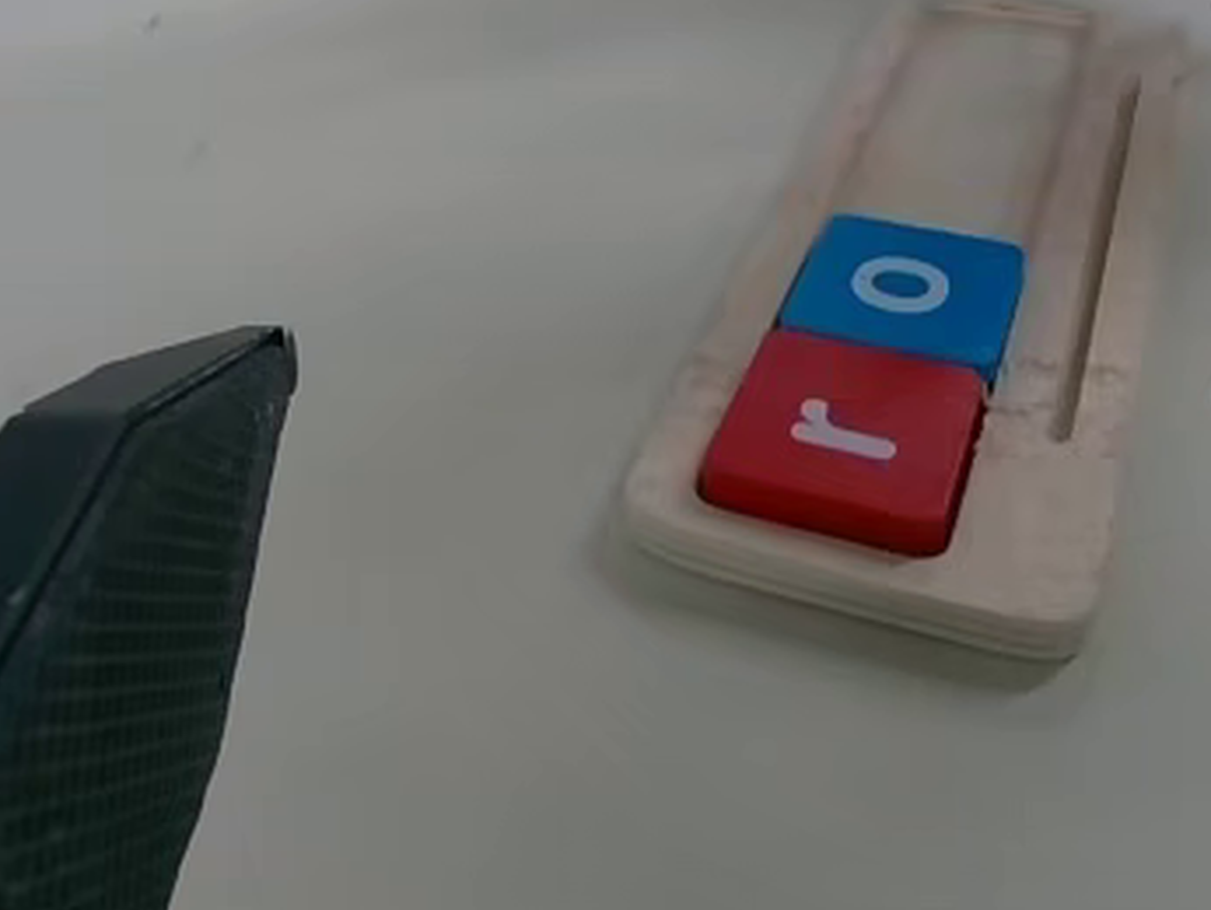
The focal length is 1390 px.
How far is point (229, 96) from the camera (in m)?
0.268
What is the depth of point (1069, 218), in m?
0.213
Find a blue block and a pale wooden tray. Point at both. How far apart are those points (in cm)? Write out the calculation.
Blue block: pixel (932, 292), depth ~ 19.2 cm
Pale wooden tray: pixel (1009, 117), depth ~ 24.4 cm
Difference in the image plane ~ 3.9 cm
Depth difference = 24.4 - 19.2 = 5.2 cm
Total distance = sqrt(difference in the image plane**2 + depth difference**2) = sqrt(3.9**2 + 5.2**2) = 6.5 cm
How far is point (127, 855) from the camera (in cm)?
7.1
